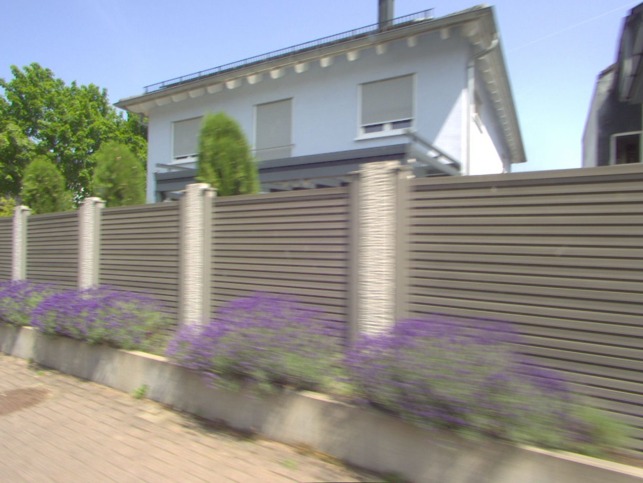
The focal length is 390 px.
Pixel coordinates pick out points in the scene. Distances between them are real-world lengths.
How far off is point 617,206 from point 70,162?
26.1 meters

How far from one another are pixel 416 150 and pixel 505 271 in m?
2.83

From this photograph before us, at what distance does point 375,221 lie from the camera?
10.8ft

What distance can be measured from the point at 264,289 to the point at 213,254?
0.80 metres

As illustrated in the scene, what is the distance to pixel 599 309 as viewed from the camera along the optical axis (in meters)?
2.38

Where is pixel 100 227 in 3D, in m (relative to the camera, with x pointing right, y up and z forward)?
(-3.09, 0.19, 5.76)

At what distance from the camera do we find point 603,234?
2.40 metres

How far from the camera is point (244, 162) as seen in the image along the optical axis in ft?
16.1

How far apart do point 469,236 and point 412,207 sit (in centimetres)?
50

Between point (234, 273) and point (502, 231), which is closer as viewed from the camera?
point (502, 231)

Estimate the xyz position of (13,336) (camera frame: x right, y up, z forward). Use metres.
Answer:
(-4.17, -1.24, 5.60)

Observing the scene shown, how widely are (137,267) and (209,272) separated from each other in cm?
137

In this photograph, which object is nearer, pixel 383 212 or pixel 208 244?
pixel 383 212

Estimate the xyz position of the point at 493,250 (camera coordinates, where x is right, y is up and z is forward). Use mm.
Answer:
(1243, -65, 2770)

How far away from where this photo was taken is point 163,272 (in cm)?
496

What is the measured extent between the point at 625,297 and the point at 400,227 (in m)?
1.56

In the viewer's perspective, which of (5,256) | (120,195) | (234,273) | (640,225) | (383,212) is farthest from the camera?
(5,256)

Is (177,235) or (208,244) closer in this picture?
(208,244)

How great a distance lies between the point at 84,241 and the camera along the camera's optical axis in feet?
19.5

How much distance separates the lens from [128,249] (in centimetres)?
539

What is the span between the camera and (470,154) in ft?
26.6

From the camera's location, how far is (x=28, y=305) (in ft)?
18.6

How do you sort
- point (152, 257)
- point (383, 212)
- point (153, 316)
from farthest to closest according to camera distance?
point (152, 257)
point (153, 316)
point (383, 212)
